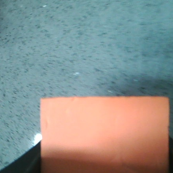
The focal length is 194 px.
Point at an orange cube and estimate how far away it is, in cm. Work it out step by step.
Pixel: (104, 138)
Endpoints: (41, 142), (168, 142)
Apparent size = 168 - 41 = 127 px
Real size ~ 5.7 cm
Distance from the camera = focal length * real size / apparent size = 194 * 5.7 / 127 = 8.7 cm
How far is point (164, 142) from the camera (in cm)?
8.8
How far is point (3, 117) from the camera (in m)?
0.231
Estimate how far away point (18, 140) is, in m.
0.224
